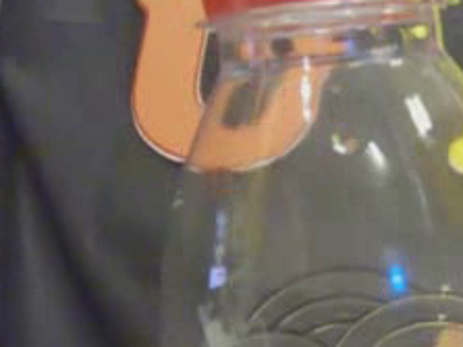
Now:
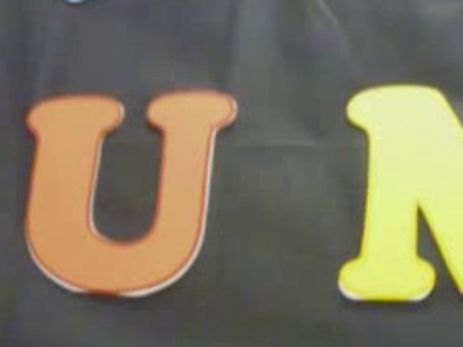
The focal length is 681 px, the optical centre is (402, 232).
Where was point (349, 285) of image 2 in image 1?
[461, 160]
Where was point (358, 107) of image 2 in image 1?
out of view
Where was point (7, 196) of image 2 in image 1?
[114, 72]
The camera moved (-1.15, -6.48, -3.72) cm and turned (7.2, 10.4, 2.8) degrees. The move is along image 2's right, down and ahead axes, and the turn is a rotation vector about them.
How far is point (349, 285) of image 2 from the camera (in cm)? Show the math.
In image 1: (461, 160)
Lens distortion: too large to triangulate
Depth ≈ 77.9 cm
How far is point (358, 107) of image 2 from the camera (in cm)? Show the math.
In image 1: out of view, so can't triangulate
Depth ≈ 82.6 cm
